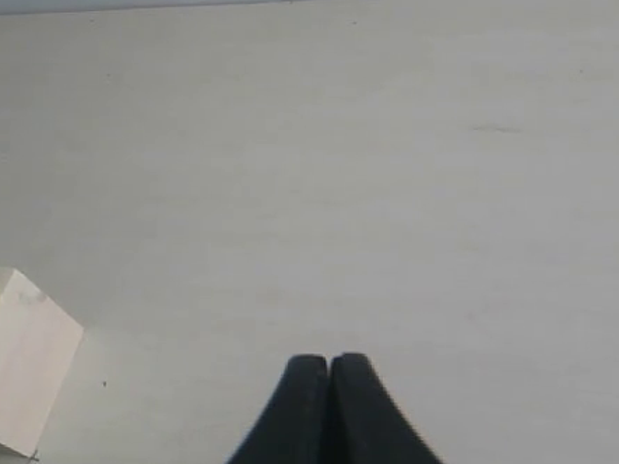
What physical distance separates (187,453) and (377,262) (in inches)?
6.12

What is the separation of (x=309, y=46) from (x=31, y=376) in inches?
12.39

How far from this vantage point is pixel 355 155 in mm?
475

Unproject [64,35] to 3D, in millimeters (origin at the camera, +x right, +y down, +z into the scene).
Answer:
(-218, -176, 619)

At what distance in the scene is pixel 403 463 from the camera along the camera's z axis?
8.2 cm

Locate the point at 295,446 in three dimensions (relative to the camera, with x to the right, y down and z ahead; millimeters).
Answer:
(-2, 27, 87)

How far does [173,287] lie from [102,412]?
86 millimetres

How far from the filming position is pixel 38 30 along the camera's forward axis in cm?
63.1

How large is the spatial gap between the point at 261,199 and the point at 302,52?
142 millimetres

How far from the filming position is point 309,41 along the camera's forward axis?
1.799 ft

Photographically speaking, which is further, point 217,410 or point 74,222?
point 74,222

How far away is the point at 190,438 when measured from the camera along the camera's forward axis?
39.1 centimetres

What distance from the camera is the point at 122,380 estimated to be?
419 mm

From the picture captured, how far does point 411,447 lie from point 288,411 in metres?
0.02

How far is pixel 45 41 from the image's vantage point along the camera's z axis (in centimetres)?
62.0

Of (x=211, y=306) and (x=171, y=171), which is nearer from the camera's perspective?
(x=211, y=306)

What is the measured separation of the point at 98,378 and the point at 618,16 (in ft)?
1.42

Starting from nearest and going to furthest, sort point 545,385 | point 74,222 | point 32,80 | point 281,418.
point 281,418 < point 545,385 < point 74,222 < point 32,80

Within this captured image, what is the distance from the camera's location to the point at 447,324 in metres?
0.39

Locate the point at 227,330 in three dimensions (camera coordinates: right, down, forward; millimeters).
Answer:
(-50, 60, 422)

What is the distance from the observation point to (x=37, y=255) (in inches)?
19.15

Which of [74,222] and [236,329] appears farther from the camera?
[74,222]

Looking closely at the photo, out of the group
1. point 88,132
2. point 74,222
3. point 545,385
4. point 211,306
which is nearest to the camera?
point 545,385
